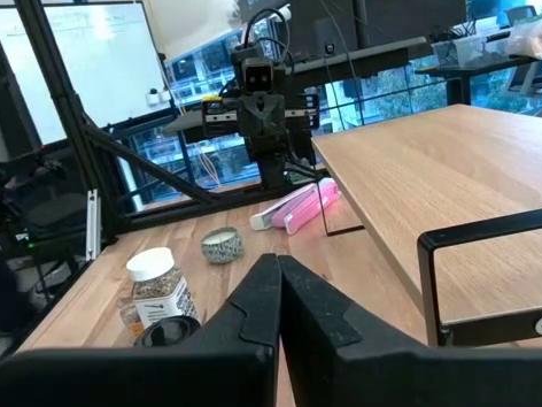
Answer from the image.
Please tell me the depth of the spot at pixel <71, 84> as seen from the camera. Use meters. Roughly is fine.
0.69 meters.

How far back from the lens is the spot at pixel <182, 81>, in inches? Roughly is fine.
Approximately 123 inches.

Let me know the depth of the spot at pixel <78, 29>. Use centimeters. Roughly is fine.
I'd estimate 255 centimeters.

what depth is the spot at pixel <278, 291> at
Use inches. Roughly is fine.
Roughly 3 inches.

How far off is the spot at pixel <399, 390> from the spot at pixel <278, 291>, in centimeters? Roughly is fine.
Somewhere around 4 centimeters.

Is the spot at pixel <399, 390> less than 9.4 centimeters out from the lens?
Yep

